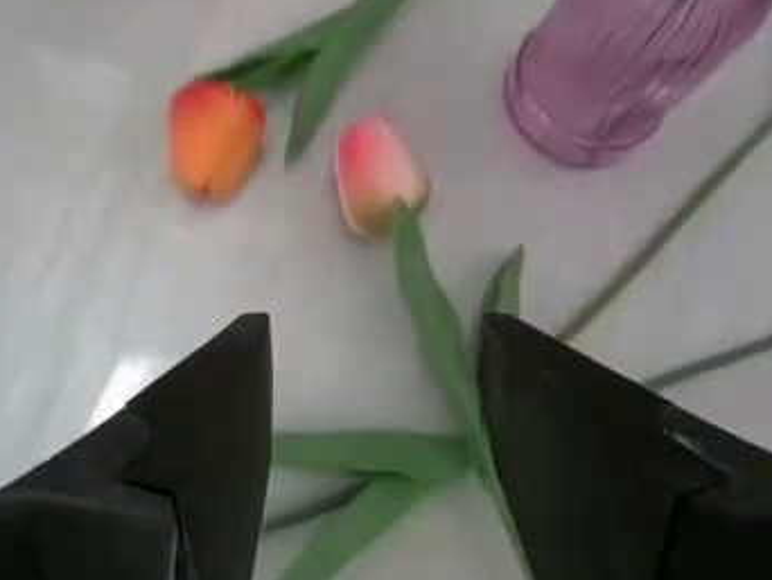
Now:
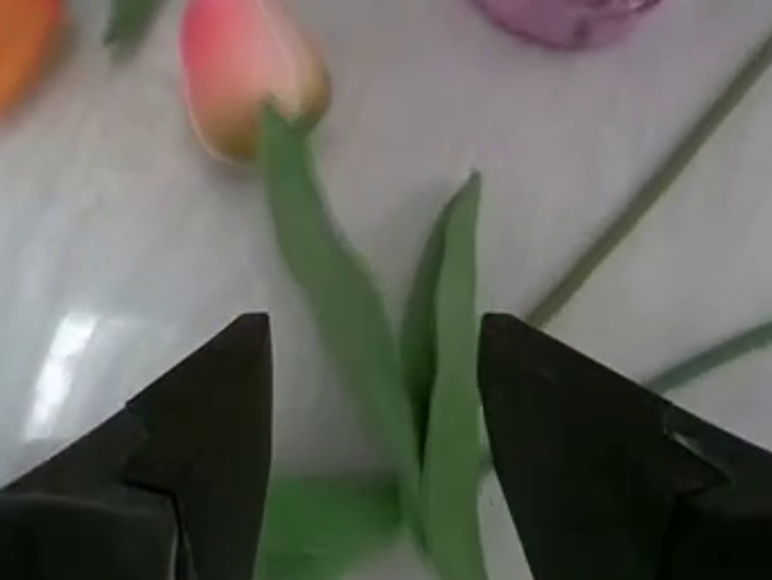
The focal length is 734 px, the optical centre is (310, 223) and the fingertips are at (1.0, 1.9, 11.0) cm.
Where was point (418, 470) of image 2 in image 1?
[482, 430]
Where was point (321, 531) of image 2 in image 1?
[419, 463]
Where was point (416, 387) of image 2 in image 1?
[480, 381]
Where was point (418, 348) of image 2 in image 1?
[479, 357]
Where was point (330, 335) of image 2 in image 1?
[427, 349]
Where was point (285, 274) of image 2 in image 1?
[404, 311]
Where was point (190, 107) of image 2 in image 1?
[346, 202]
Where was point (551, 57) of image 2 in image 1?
[572, 172]
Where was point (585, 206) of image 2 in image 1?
[591, 274]
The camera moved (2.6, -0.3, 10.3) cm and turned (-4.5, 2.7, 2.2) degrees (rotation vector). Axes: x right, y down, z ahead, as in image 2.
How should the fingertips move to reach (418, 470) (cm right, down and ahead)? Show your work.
Same point in image 1: (482, 430)
Lens distortion: small
Without the rotation = (482, 430) rotated by (4.5, -2.7, -2.2) degrees = (450, 361)
Shift in y = 361 - 470 = -109 px
Pixels from centre = 361 - 223 = 138 px
Depth = (focal length * move down - pixels from centre * move ahead) / shift = (734 * (-0.3) - 138 * 10.3) / (-109) = (-220.2 - 1421.4) / (-109) = -1641.6 / (-109) = 15.1 cm
Right of the camera = (x - centre x) * depth / focal length = (418 - 310) * 15.1 / 734 = 2.2 cm
Down from the camera = (y - centre y) * depth / focal length = (470 - 223) * 15.1 / 734 = 5.1 cm
From the fingertips = (right, down, depth) - fingertips = (2.2, 5.1, 15.1) - (1.0, 1.9, 11.0) = (1.2, 3.2, 4.1) cm
If I closed now, would that point be between the fingertips? no
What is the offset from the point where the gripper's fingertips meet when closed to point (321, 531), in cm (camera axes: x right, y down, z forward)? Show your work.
Same point in image 1: (419, 463)
Lens distortion: small
Without the rotation = (419, 463) rotated by (4.5, -2.7, -2.2) degrees = (390, 396)
Shift in y = 396 - 531 = -135 px
Pixels from centre = 396 - 223 = 173 px
Depth = (focal length * move down - pixels from centre * move ahead) / shift = (734 * (-0.3) - 173 * 10.3) / (-135) = (-220.2 - 1781.9) / (-135) = -2002.1 / (-135) = 14.8 cm
Right of the camera = (x - centre x) * depth / focal length = (321 - 310) * 14.8 / 734 = 0.2 cm
Down from the camera = (y - centre y) * depth / focal length = (531 - 223) * 14.8 / 734 = 6.2 cm
From the fingertips = (right, down, depth) - fingertips = (0.2, 6.2, 14.8) - (1.0, 1.9, 11.0) = (-0.8, 4.3, 3.8) cm
If I closed now, would that point be between the fingertips? no
